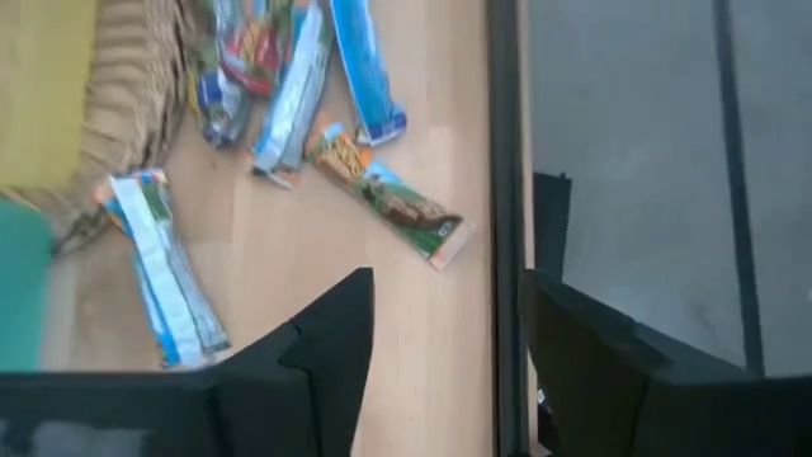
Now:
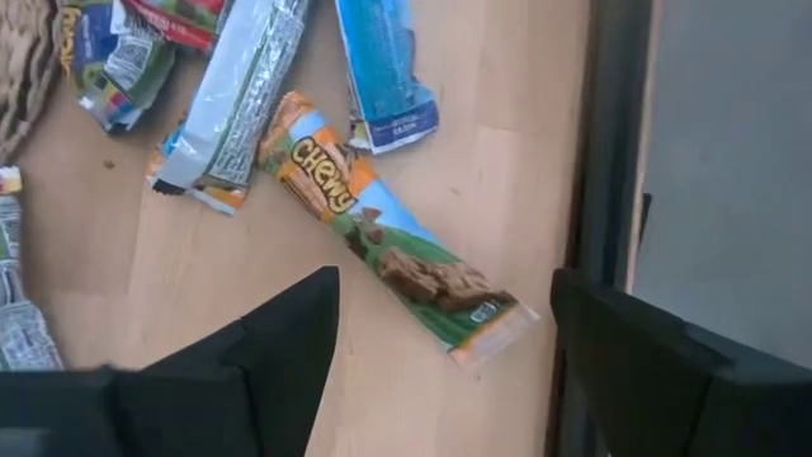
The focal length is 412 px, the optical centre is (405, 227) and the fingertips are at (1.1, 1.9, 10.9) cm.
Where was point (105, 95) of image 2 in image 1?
[224, 123]
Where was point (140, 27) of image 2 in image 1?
[233, 84]
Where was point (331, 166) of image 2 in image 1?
[350, 151]
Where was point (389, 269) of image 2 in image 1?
[388, 207]
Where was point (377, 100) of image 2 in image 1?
[371, 114]
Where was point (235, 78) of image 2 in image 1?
[291, 107]
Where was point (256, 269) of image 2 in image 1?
[307, 221]
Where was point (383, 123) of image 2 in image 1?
[376, 127]
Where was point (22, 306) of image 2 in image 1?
[176, 248]
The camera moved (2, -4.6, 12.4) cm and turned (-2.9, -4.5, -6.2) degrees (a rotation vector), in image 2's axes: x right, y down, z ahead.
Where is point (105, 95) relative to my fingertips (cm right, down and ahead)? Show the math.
In image 1: (224, 123)
Lens distortion: small
Without the rotation = (224, 123) rotated by (2.9, 4.5, 6.2) degrees = (272, 87)
Disparity in x = 272 - 105 = 167 px
Pixels from centre = 272 - 405 = -133 px
Depth = (focal length × move right - pixels from centre × move ahead) / disparity = (412 × 2 - (-133) × 12.4) / 167 = (824 - (-1649.2)) / 167 = 2473.2 / 167 = 14.8 cm
Right of the camera = (x - centre x) × depth / focal length = (105 - 405) × 14.8 / 412 = -10.8 cm
Down from the camera = (y - centre y) × depth / focal length = (95 - 227) × 14.8 / 412 = -4.7 cm
From the fingertips = (right, down, depth) - fingertips = (-10.8, -4.7, 14.8) - (1.1, 1.9, 10.9) = (-11.9, -6.6, 3.9) cm
Between the fingers? no
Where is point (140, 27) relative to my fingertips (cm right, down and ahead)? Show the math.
In image 1: (233, 84)
Lens distortion: small
Without the rotation = (233, 84) rotated by (2.9, 4.5, 6.2) degrees = (284, 49)
Disparity in x = 284 - 140 = 144 px
Pixels from centre = 284 - 405 = -121 px
Depth = (focal length × move right - pixels from centre × move ahead) / disparity = (412 × 2 - (-121) × 12.4) / 144 = (824 - (-1500.4)) / 144 = 2324.4 / 144 = 16.1 cm
Right of the camera ≈ -10.5 cm
Down from the camera ≈ -8.0 cm
From the fingertips = (right, down, depth) - fingertips = (-10.5, -8.0, 16.1) - (1.1, 1.9, 10.9) = (-11.6, -9.9, 5.2) cm
Between the fingers? no
